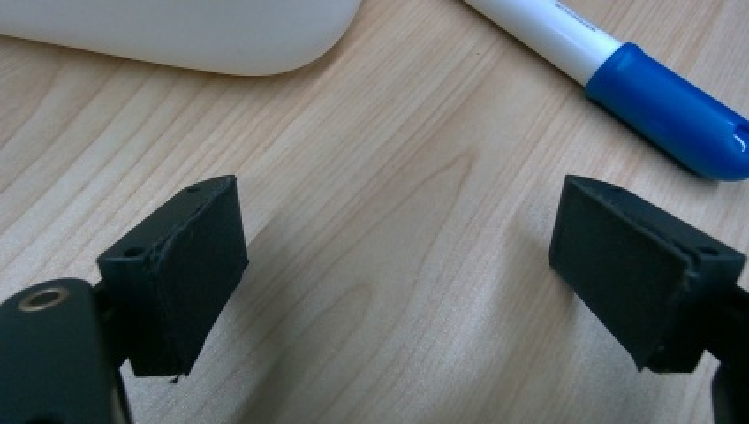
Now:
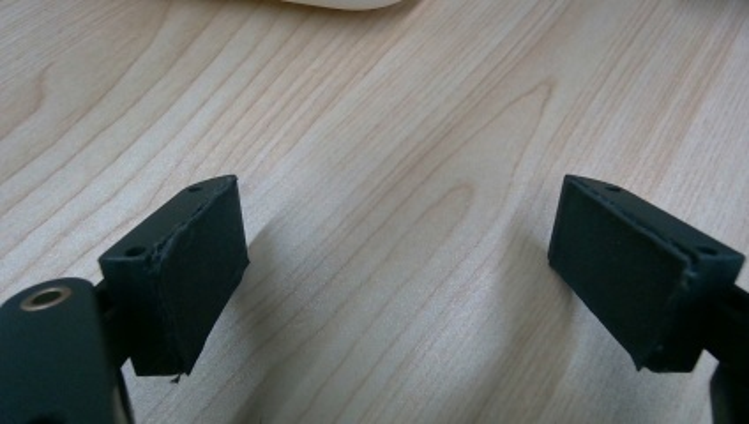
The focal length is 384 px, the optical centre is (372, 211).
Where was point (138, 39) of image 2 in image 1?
[19, 109]
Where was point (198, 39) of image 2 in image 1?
[86, 109]
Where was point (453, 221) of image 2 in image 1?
[346, 327]
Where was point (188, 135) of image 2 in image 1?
[62, 225]
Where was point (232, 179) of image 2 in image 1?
on the gripper
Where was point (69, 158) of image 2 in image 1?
out of view
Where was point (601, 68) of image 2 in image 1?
[527, 136]
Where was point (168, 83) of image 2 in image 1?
[47, 163]
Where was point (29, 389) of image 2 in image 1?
on the gripper
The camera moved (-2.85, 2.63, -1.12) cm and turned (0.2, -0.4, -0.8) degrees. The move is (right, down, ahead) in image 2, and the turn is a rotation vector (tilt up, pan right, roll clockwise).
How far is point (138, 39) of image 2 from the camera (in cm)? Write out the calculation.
Same point in image 1: (19, 109)
Lens distortion: small
Without the rotation = (19, 109) rotated by (-0.2, 0.4, 0.8) degrees = (26, 106)
Parallax in x = 26 - 138 = -112 px
Pixels from centre = 26 - 372 = -346 px
Depth = (focal length × move right - pixels from centre × move ahead) / parallax = (384 × (-2.85) - (-346) × (-1.12)) / (-112) = (-1094.4 - 387.52) / (-112) = -1481.92 / (-112) = 13.2 cm
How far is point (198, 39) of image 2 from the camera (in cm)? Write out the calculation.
Same point in image 1: (86, 109)
Lens distortion: small
Without the rotation = (86, 109) rotated by (-0.2, 0.4, 0.8) degrees = (92, 107)
Parallax in x = 92 - 198 = -106 px
Pixels from centre = 92 - 372 = -280 px
Depth = (focal length × move right - pixels from centre × move ahead) / parallax = (384 × (-2.85) - (-280) × (-1.12)) / (-106) = (-1094.4 - 313.6) / (-106) = -1408 / (-106) = 13.3 cm
